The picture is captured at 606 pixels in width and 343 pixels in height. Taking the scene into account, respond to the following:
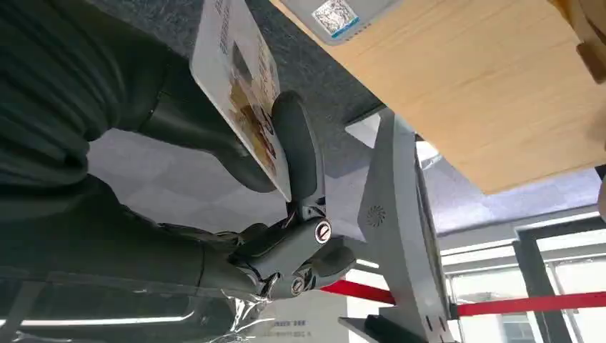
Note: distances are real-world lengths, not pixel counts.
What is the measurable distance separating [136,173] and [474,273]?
3.140 m

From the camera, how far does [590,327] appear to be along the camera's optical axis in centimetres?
238.6

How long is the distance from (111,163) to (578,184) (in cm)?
309.3

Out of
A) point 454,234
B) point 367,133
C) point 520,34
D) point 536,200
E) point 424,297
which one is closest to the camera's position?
point 520,34

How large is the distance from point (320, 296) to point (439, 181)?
1477 mm

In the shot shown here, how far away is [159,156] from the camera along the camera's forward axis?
1832 mm

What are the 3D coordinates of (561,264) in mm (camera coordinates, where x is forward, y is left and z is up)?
(2717, -2289, -804)

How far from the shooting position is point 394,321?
1.053 meters

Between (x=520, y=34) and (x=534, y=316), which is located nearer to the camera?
(x=520, y=34)

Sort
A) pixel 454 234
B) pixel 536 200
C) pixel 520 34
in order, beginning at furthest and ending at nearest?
pixel 454 234, pixel 536 200, pixel 520 34

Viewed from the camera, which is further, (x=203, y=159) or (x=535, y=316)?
(x=535, y=316)

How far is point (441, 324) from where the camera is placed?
1072 millimetres

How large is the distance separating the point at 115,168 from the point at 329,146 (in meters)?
1.365

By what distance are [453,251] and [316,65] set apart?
2532mm

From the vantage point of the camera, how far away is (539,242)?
275.5 cm

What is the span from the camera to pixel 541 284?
2.614 meters

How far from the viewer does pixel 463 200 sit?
92.74 inches

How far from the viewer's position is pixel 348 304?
2.677 m

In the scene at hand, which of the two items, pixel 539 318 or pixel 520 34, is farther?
pixel 539 318

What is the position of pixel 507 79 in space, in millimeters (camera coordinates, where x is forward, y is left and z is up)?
(289, -192, 89)

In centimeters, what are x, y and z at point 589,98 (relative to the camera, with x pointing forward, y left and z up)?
(31.4, -29.3, 7.7)

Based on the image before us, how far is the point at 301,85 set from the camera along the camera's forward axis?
4.315 feet

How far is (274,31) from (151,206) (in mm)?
1934
